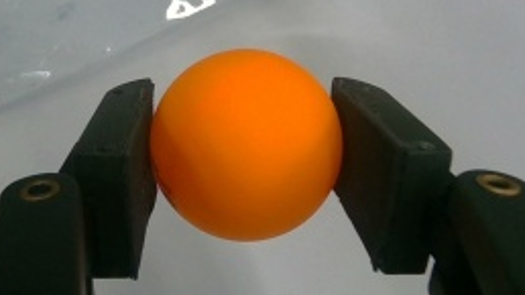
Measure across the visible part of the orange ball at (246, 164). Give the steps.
Actual size ≈ 4.2 cm
Edge pixels: (246, 49), (246, 239)
Size in the image = 239 − 49 = 190 px
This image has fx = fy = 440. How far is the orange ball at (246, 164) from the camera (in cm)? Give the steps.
Depth = focal length × actual size ÷ size in the image = 440 × 4.2 ÷ 190 = 9.7 cm
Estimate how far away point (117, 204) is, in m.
0.078
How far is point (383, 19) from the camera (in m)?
0.244
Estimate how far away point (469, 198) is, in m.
0.070
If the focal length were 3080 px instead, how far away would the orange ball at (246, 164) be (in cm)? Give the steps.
Depth = focal length × actual size ÷ size in the image = 3080 × 4.2 ÷ 190 = 68.1 cm
